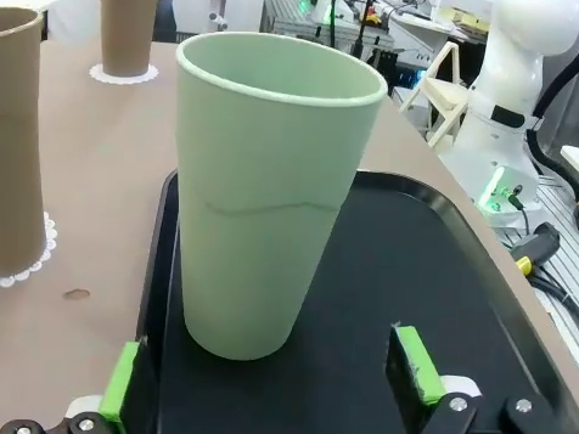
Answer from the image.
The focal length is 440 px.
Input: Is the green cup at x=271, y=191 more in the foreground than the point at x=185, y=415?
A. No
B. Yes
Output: B
